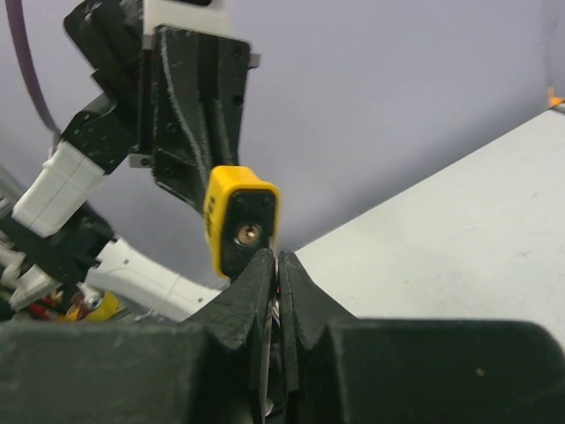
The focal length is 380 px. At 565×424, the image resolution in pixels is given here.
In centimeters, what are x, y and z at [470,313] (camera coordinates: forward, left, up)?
(55.4, -27.5, -14.7)

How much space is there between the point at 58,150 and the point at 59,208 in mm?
98

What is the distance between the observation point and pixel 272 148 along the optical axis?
0.775 m

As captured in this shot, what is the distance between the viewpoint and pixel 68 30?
30.4cm

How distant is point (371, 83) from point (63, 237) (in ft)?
1.951

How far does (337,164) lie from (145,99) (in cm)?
60.0

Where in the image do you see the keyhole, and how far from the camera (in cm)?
[246, 232], 17.8 cm

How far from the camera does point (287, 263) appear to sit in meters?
0.123

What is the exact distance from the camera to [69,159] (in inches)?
15.43

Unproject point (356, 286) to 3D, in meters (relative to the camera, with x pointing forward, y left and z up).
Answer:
(0.698, -0.134, -0.136)

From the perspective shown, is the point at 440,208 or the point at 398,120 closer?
the point at 440,208

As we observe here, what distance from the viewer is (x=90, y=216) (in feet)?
1.702

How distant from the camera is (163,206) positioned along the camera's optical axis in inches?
31.19

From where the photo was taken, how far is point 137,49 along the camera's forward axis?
29.7 cm

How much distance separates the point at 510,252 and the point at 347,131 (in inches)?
14.69

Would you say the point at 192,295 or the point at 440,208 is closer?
the point at 192,295

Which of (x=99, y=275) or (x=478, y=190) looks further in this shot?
(x=478, y=190)

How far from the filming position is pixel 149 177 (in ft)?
2.476
